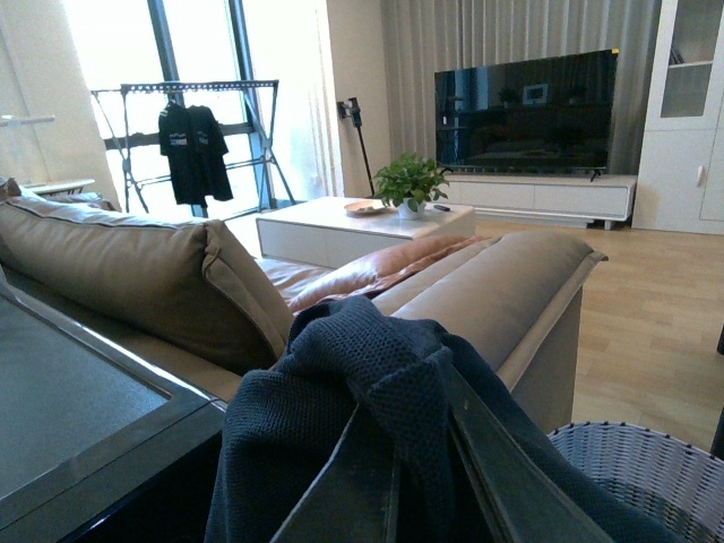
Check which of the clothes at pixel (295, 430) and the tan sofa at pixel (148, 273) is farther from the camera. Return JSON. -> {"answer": "tan sofa"}
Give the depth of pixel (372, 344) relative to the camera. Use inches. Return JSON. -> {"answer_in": 3.0}
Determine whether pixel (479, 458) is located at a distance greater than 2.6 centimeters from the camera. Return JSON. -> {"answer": true}
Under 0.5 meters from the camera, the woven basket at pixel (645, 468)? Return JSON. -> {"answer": false}
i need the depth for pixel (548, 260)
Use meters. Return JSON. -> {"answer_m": 0.969}
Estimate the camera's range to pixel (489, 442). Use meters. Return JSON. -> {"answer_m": 0.067}
